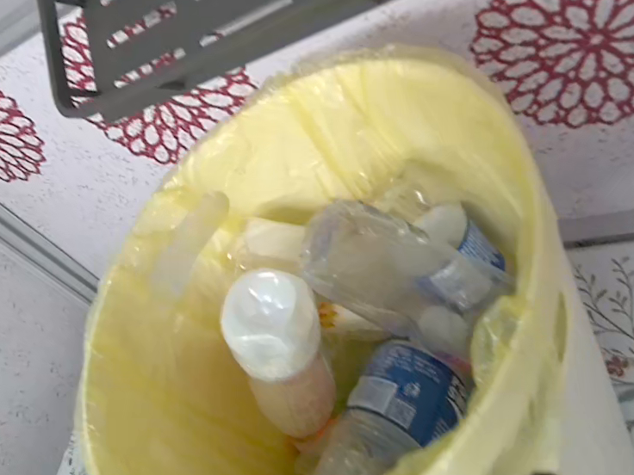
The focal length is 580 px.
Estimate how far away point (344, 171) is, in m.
0.41
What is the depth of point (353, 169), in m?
0.41
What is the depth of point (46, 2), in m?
0.43
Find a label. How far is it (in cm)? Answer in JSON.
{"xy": [409, 387], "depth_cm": 32.7}
